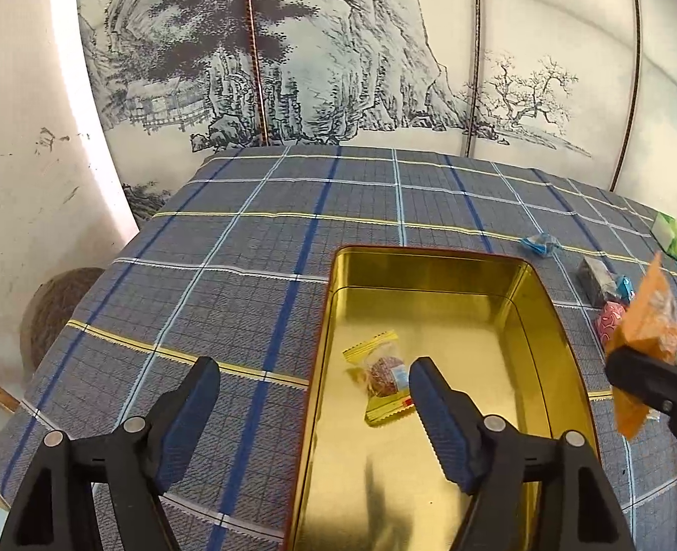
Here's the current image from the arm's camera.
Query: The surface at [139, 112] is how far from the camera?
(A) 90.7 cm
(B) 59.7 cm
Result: B
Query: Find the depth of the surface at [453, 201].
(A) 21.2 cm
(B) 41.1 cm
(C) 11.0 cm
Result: B
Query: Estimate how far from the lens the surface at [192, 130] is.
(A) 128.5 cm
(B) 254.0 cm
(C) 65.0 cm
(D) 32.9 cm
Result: C
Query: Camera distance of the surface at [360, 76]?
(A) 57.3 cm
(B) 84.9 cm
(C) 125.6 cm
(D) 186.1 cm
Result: A
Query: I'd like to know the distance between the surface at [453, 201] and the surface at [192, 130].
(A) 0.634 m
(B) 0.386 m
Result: A
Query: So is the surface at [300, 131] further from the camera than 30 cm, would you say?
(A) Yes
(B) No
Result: A
